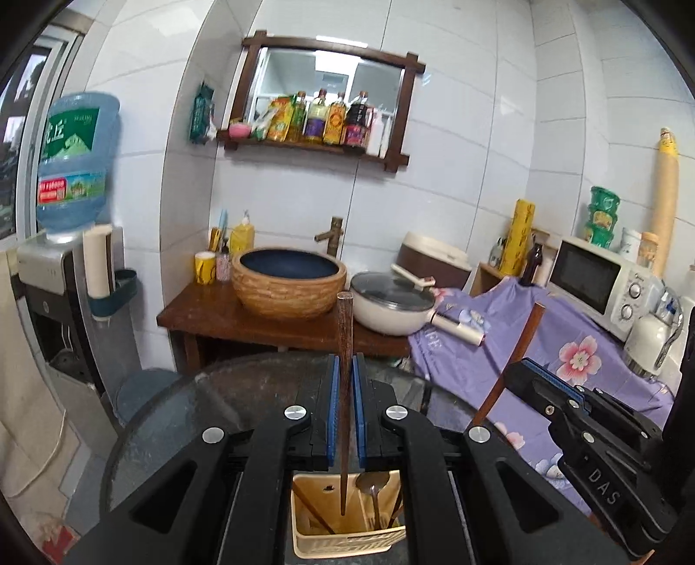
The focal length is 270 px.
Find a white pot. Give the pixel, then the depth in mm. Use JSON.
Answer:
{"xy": [391, 304], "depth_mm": 745}

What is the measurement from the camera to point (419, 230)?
3.705 ft

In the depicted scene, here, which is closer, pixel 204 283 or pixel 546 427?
pixel 546 427

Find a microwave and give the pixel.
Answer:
(600, 278)

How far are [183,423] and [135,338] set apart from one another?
1.993ft

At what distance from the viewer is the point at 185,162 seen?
668 millimetres

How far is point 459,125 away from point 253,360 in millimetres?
1222

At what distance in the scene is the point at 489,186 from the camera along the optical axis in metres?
1.075

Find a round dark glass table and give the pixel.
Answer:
(243, 391)

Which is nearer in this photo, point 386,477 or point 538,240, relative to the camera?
point 386,477

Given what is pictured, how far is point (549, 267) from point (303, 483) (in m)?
1.126

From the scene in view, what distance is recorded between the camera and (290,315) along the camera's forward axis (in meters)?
0.757

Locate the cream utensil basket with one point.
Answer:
(348, 541)

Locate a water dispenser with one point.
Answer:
[65, 270]

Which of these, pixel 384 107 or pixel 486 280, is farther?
pixel 486 280

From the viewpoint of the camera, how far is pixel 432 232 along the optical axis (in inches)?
44.83

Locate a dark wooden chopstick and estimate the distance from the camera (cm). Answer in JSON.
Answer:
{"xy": [345, 348], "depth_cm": 11.9}

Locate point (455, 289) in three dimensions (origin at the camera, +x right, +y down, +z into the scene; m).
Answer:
(0.410, -0.012, 0.957)

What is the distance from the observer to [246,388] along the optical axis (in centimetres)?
50.5

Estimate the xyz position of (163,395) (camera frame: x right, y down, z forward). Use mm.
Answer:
(-367, 207, 412)

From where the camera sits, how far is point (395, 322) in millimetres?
762

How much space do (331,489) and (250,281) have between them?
59.0 centimetres

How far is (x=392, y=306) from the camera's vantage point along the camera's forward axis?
0.743 m
